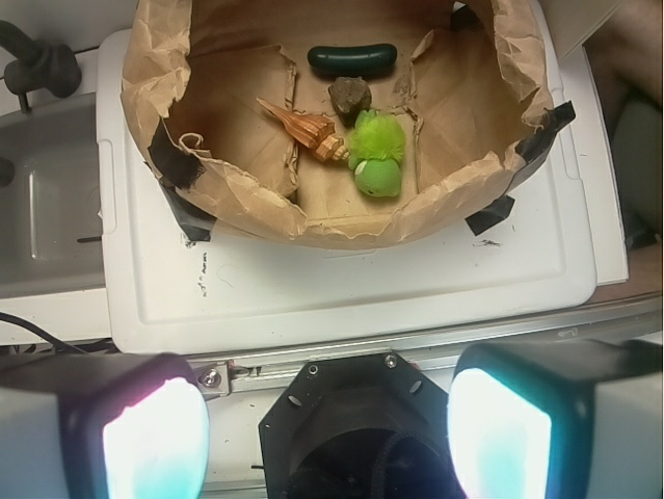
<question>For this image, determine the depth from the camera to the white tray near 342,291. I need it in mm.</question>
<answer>approximately 276 mm</answer>
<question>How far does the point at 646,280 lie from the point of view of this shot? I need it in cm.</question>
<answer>approximately 28.7 cm</answer>
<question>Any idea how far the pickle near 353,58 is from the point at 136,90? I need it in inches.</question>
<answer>approximately 6.8 in</answer>
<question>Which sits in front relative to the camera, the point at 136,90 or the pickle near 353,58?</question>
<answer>the point at 136,90</answer>
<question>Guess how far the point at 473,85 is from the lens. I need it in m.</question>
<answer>approximately 0.288 m</answer>
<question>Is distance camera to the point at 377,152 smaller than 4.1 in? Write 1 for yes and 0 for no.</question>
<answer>0</answer>
